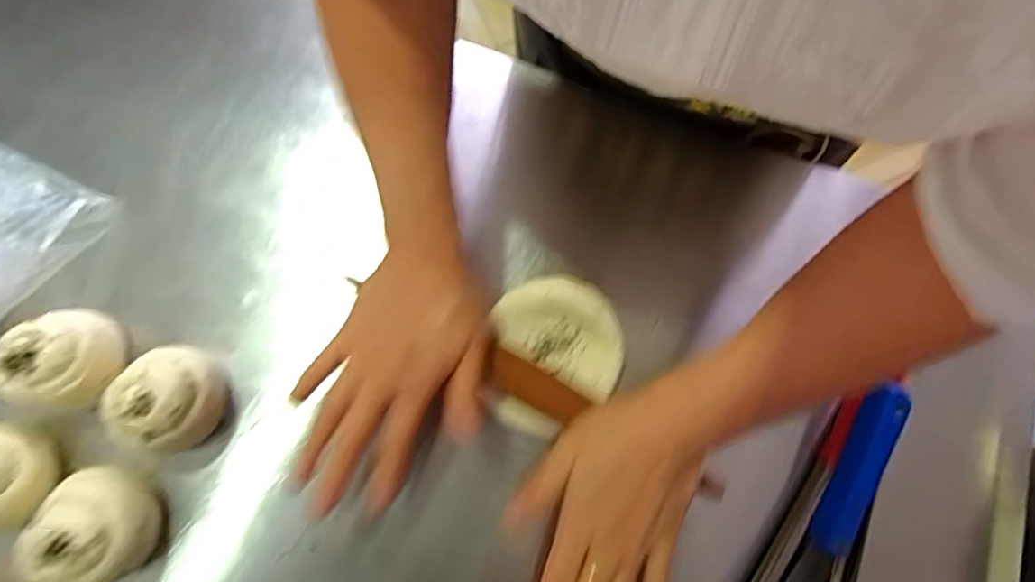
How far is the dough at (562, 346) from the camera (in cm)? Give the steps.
Edge pixels: (552, 275), (552, 438)
Physical size ≈ 11.9 cm
Apparent size = 438 - 275 = 163 px
Focal length ≈ 600 px
Depth = focal length · physical size / apparent size = 600 · 11.9 / 163 = 43.8 cm
